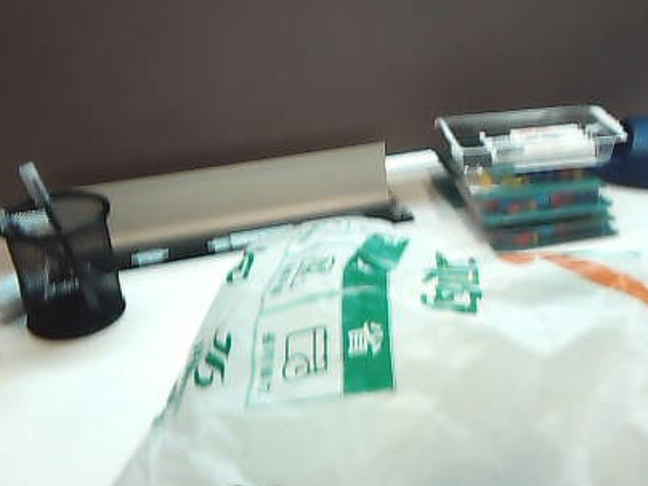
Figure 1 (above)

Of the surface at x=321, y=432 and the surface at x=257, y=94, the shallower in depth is the surface at x=321, y=432.
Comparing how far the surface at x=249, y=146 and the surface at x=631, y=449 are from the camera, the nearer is the surface at x=631, y=449.
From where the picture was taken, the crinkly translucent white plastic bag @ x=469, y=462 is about 28.6 cm away.
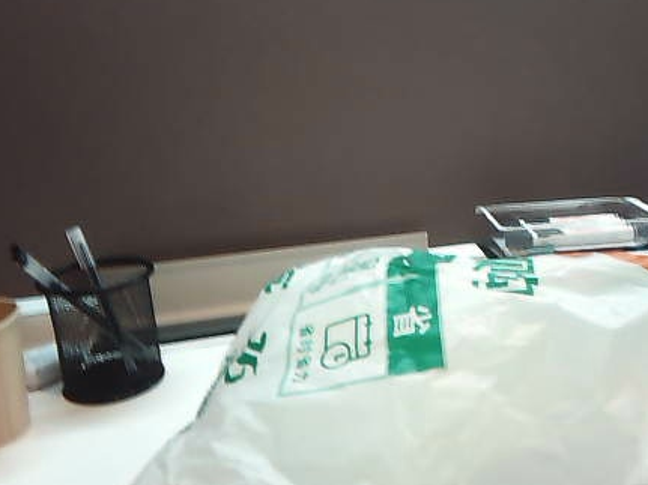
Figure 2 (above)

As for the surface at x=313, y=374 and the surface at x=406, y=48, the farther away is the surface at x=406, y=48.
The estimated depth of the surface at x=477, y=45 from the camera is 77.0 cm.
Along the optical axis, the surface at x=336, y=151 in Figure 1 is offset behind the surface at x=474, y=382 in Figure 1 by 52.4 cm.
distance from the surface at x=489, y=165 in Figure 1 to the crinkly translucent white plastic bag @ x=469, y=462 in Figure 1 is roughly 49.3 cm
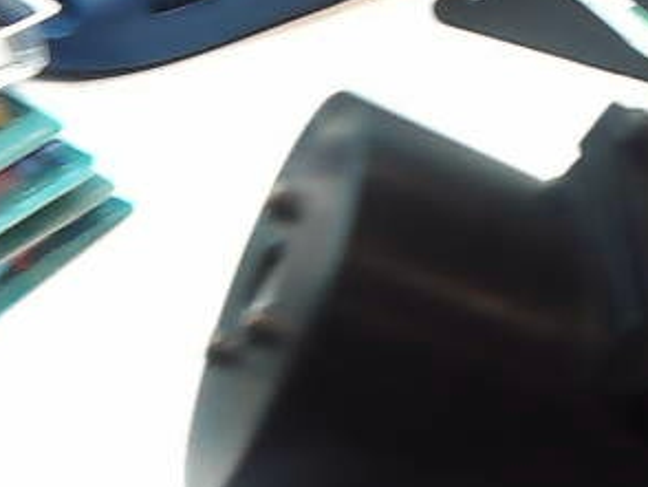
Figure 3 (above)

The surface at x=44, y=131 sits 47.2 cm from the camera.
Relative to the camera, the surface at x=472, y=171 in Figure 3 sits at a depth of 12.8 cm.
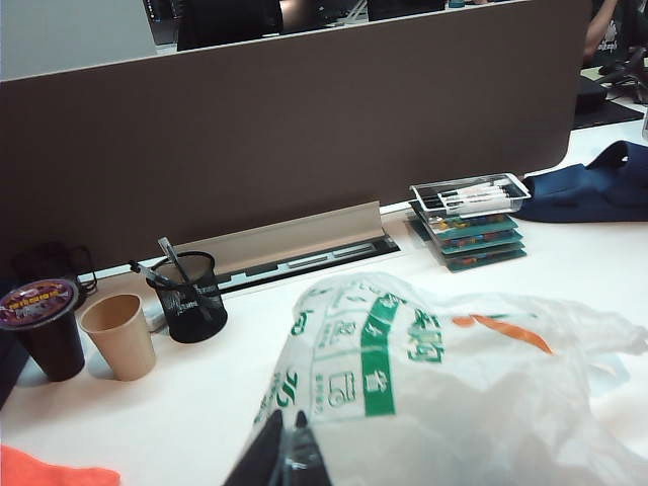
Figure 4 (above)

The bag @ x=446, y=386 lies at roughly 32.1 cm from the camera.
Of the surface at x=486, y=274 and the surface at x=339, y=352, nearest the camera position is the surface at x=339, y=352.
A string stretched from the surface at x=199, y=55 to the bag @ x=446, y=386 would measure 58.1 cm.
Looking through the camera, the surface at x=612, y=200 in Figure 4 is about 76.8 cm away.
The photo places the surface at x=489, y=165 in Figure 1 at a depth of 73.8 cm.
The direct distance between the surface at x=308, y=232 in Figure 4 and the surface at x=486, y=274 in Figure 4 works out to 31.2 cm.
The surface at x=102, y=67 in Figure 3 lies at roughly 56.8 cm from the camera.
